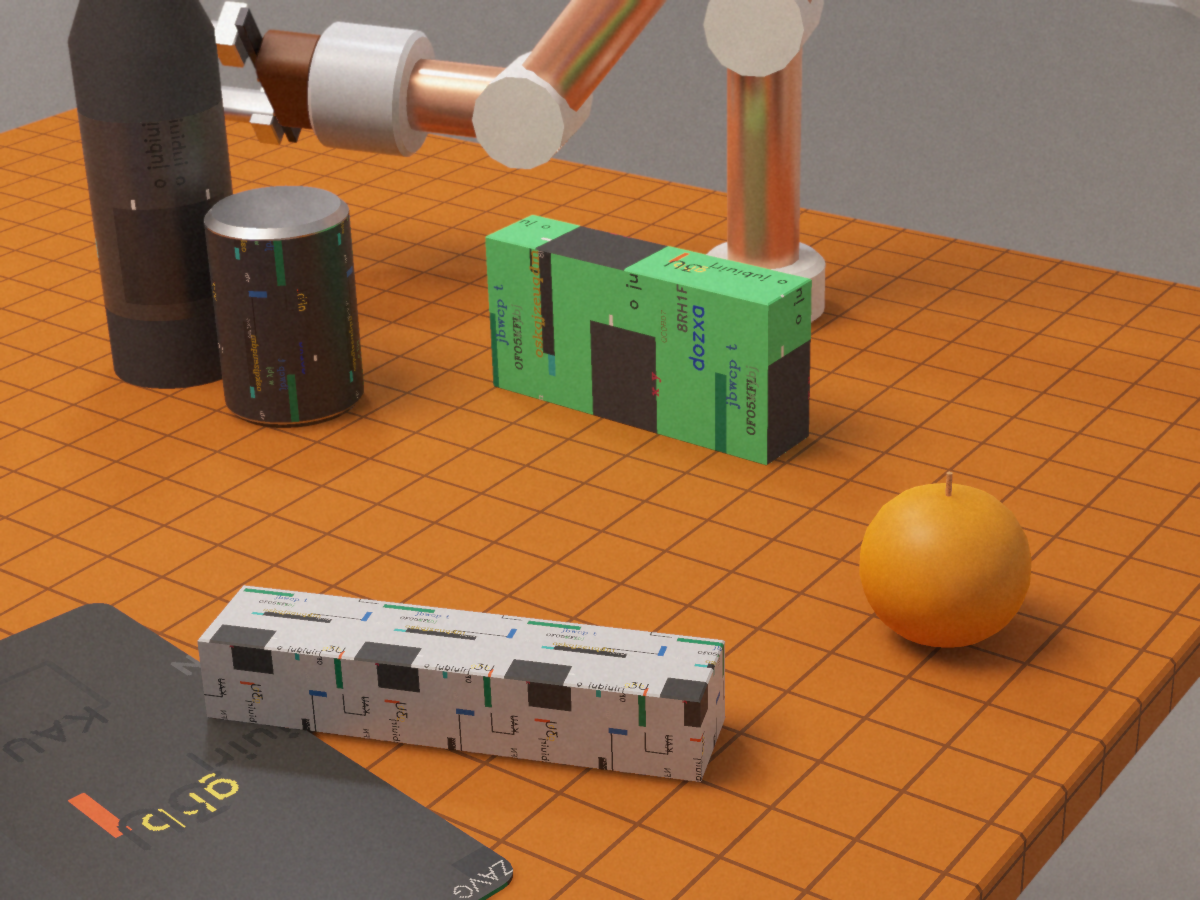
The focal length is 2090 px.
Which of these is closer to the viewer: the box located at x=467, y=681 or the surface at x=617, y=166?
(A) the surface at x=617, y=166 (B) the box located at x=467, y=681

(B) the box located at x=467, y=681

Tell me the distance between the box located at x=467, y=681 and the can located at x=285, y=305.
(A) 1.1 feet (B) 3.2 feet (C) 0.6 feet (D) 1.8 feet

(A) 1.1 feet

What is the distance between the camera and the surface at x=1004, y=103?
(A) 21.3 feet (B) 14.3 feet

(B) 14.3 feet

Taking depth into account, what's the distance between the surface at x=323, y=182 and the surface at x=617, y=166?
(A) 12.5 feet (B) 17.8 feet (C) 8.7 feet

(C) 8.7 feet

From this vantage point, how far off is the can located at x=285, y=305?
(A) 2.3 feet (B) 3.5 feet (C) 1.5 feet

(B) 3.5 feet

